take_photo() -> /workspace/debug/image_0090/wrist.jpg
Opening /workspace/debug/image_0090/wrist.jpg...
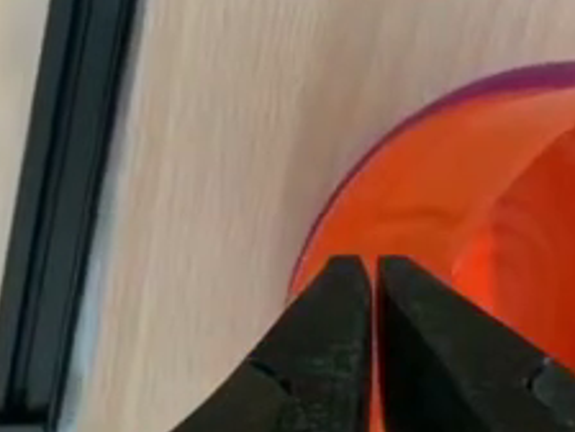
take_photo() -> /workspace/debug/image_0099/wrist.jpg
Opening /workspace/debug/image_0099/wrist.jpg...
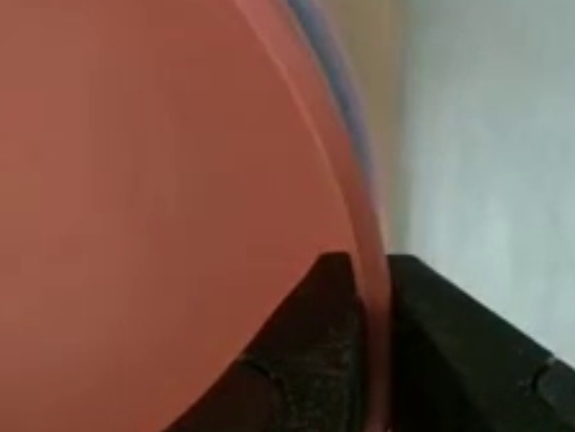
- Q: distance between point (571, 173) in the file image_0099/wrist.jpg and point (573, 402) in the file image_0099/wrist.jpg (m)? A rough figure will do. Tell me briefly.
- Around 0.19 meters.
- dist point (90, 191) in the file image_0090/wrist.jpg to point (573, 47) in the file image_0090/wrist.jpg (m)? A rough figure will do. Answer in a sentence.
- They're about 0.13 meters apart.
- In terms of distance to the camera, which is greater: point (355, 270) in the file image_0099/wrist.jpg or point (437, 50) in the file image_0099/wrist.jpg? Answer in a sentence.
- It's point (437, 50) in the file image_0099/wrist.jpg.
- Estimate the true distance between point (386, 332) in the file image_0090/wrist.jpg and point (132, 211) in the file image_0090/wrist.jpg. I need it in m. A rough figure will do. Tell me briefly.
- Around 0.12 meters.
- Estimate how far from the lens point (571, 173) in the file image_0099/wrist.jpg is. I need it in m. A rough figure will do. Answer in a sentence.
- Its depth is about 0.24 meters.
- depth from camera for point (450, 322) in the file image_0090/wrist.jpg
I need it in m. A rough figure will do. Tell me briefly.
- 0.08 meters, roughly.
